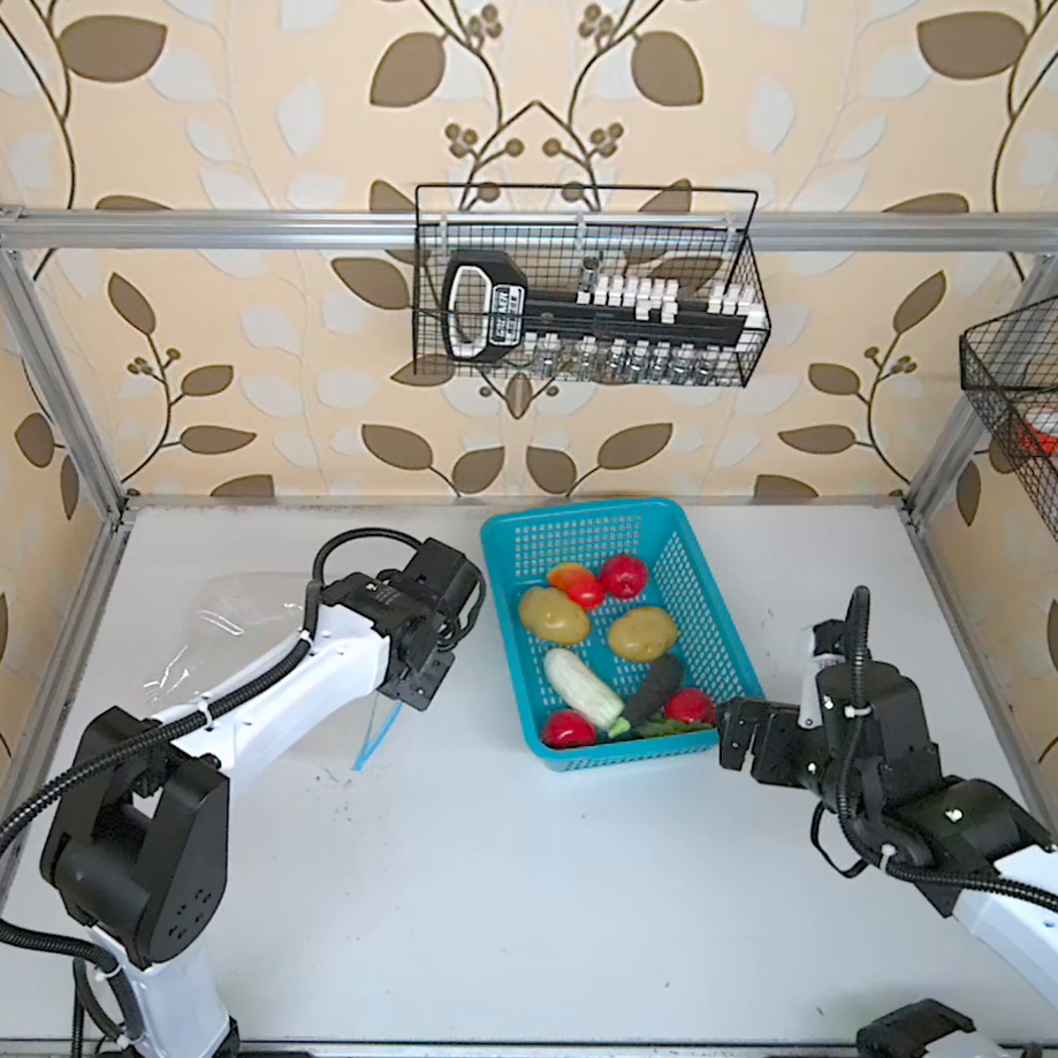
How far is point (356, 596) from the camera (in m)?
0.645
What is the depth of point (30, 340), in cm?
102.8
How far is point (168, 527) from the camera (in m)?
1.213
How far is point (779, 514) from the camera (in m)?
1.226
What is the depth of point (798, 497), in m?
1.256
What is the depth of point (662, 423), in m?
1.145
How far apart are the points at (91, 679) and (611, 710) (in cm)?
64.0
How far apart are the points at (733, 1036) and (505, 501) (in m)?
0.749
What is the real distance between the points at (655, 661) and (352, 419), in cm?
51.6
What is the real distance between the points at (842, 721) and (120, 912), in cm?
48.2
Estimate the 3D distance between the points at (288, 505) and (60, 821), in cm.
77.4
